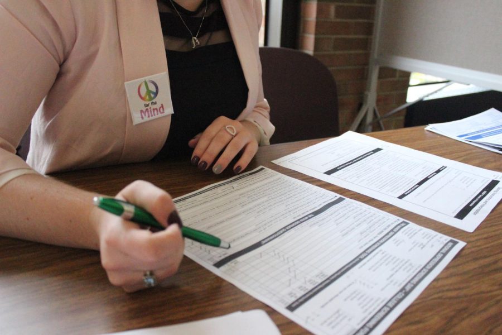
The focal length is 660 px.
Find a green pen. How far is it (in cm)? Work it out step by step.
Position in the image: (151, 221)
Endpoints: (92, 200), (228, 247)
Size in the image = √((228 - 92)² + (247 - 200)²) = 144 px
True size ≈ 12.6 cm
Depth = focal length × true size / size in the image = 660 × 12.6 / 144 = 57.8 cm
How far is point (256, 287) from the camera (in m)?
0.60
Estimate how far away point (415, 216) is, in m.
0.73
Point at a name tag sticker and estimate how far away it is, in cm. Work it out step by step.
Position in the image: (149, 97)
Endpoints: (133, 123), (165, 72)
Size in the image = √((165 - 133)² + (123 - 72)²) = 60 px
True size ≈ 7.8 cm
Depth = focal length × true size / size in the image = 660 × 7.8 / 60 = 85.8 cm
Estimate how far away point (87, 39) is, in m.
0.79
